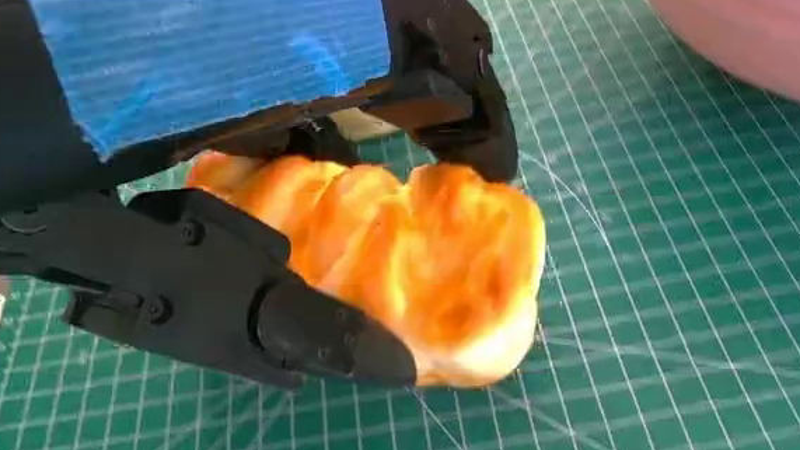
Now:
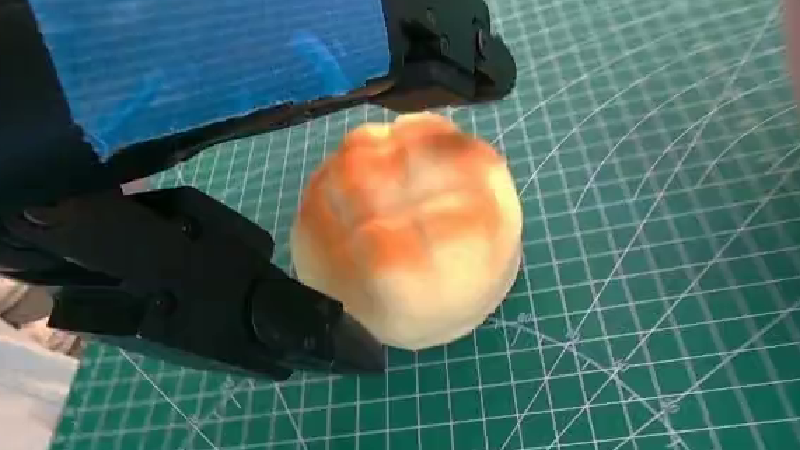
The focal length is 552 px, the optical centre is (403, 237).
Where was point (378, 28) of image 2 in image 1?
on the gripper
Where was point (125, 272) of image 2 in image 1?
on the gripper
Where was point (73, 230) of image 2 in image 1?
on the gripper
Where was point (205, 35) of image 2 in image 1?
on the gripper
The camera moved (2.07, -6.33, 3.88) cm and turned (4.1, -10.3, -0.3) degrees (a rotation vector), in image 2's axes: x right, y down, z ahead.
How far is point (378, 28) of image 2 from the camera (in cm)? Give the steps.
In image 1: it moves with the camera, so can't triangulate
Depth by eye ≈ 7.3 cm
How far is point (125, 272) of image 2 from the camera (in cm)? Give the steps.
In image 1: it moves with the camera, so can't triangulate
Depth by eye ≈ 7.5 cm
